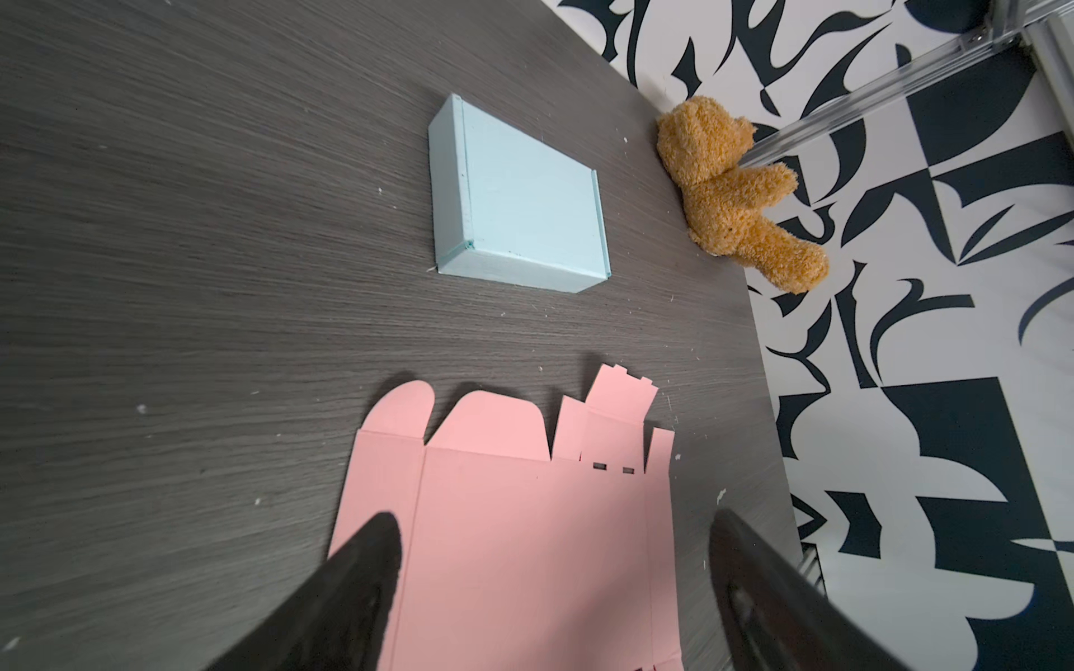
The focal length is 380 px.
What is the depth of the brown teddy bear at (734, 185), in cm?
51.3
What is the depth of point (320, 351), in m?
0.203
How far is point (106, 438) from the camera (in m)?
0.146
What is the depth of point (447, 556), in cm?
22.8
